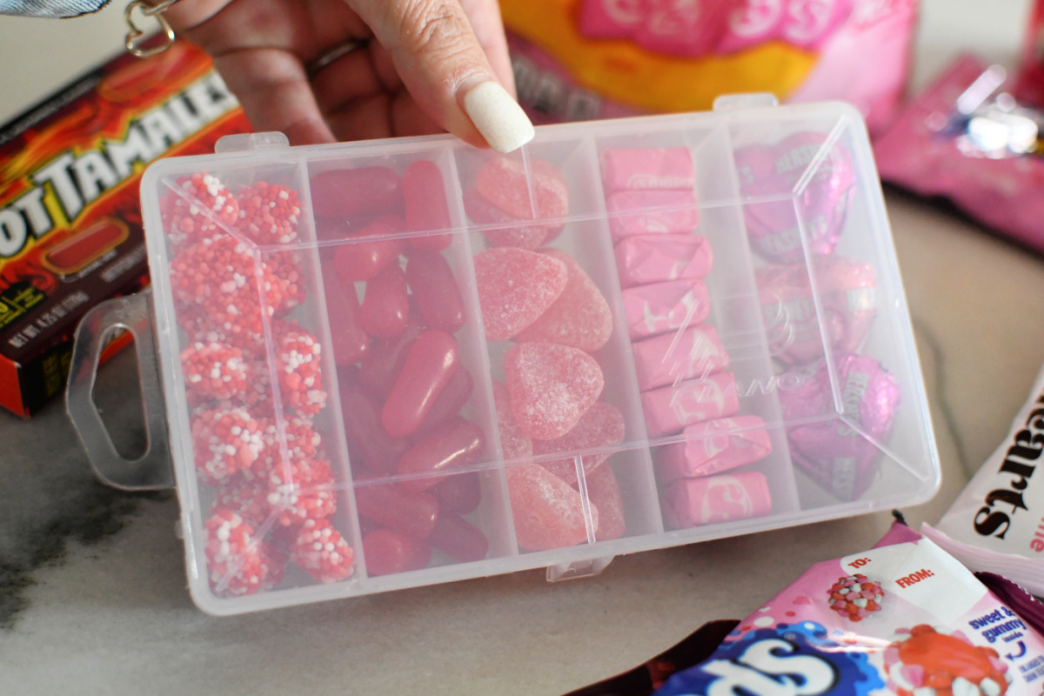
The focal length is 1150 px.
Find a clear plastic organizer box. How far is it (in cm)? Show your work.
Position in the image: (520, 351)
Endpoints: (69, 396), (902, 308)
Span in pixels = √((902 − 69)² + (396 − 308)²) = 838 px
Real span ≈ 18.7 cm
Depth = focal length × real span / span in pixels = 1150 × 18.7 / 838 = 25.7 cm
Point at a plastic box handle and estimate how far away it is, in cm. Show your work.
Position in the image: (151, 396)
Endpoints: (108, 302), (130, 490)
Span in pixels = √((130 − 108)² + (490 − 302)²) = 189 px
Real span ≈ 4.2 cm
Depth = focal length × real span / span in pixels = 1150 × 4.2 / 189 = 25.6 cm
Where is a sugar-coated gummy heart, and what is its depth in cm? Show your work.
Position in the image: (550, 387)
Endpoints: (539, 344), (562, 435)
Span in pixels = √((562 − 539)² + (435 − 344)²) = 94 px
Real span ≈ 2.1 cm
Depth = focal length × real span / span in pixels = 1150 × 2.1 / 94 = 25.7 cm
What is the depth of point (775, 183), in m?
0.273
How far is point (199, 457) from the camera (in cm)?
24.0
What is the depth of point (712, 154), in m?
0.277
